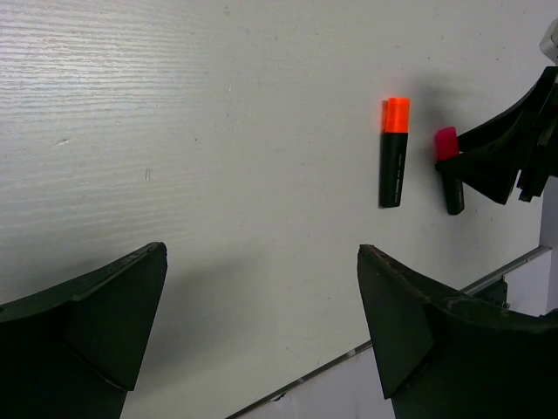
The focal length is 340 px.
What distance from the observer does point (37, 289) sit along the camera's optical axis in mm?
192

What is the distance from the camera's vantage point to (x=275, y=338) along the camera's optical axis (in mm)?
294

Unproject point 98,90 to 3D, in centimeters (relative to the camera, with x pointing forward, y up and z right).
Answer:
(19.5, 7.0, -10.0)

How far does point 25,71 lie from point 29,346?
0.167 meters

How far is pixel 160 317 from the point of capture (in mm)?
235

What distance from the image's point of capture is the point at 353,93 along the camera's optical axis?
0.305m

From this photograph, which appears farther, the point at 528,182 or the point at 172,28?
the point at 528,182

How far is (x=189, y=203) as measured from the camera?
235 mm

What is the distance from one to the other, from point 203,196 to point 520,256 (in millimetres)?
570

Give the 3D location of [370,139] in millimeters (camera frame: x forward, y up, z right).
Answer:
(324, 70, 93)

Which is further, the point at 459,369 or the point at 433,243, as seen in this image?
the point at 433,243

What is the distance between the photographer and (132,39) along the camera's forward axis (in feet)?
0.661

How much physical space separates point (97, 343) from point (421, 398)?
8.6cm

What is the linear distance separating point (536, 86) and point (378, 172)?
0.152m

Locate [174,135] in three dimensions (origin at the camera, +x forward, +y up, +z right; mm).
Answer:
(223, 50, -64)

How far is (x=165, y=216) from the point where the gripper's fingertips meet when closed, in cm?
10.3

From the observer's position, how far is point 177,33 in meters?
0.215

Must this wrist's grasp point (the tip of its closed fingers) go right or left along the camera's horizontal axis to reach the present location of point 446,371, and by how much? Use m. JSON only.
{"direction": "right", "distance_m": 0.042}

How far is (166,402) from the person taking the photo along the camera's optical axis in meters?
0.246

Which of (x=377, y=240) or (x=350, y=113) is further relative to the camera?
(x=377, y=240)

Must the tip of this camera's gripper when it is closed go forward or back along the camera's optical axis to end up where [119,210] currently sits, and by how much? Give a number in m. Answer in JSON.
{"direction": "forward", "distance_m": 0.061}

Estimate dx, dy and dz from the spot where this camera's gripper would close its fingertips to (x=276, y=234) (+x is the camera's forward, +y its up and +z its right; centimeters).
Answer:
(13.0, -0.1, 0.9)

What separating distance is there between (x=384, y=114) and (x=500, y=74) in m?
0.239

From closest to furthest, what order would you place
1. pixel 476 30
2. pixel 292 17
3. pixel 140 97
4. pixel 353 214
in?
pixel 140 97
pixel 292 17
pixel 353 214
pixel 476 30

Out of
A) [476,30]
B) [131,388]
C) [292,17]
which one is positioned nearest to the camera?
[131,388]

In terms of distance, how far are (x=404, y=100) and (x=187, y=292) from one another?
257 mm

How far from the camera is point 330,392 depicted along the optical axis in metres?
0.341
